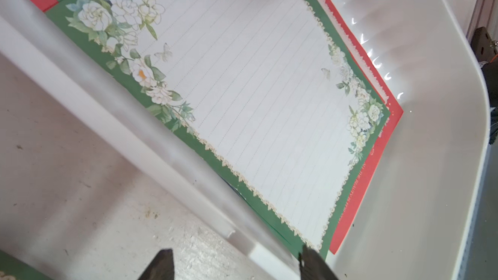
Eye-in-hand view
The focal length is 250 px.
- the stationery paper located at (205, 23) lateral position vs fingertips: 1 in to the left
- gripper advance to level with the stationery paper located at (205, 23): 5 in
